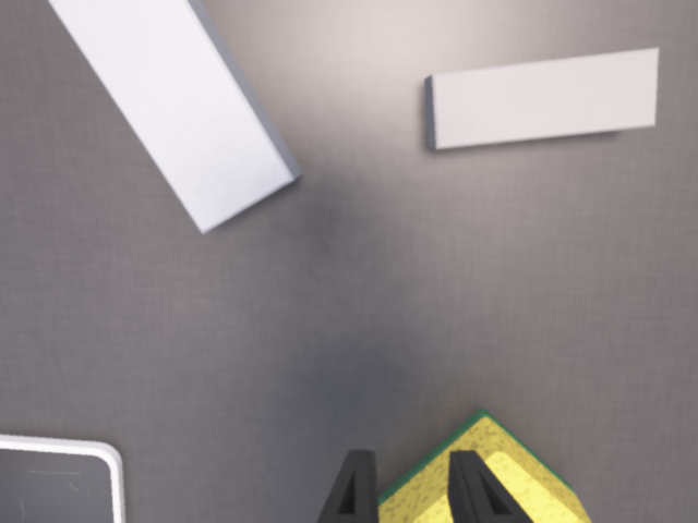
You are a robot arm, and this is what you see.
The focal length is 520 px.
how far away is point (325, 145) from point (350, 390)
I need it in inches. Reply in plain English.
From point (350, 390) to point (325, 145) it is 4.3 inches.
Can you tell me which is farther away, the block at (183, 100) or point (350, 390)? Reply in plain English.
Depth comparison of the block at (183, 100) and point (350, 390): the farther is point (350, 390).
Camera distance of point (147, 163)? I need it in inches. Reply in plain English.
In camera coordinates, point (147, 163) has a depth of 8.4 inches.
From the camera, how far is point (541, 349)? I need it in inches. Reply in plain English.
From where the picture was taken, point (541, 349) is about 9.1 inches away.
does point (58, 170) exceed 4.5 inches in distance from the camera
Yes
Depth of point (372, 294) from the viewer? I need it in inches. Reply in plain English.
The camera depth at point (372, 294) is 8.9 inches.
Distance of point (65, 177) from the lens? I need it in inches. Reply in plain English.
By my estimate, point (65, 177) is 8.5 inches from the camera.
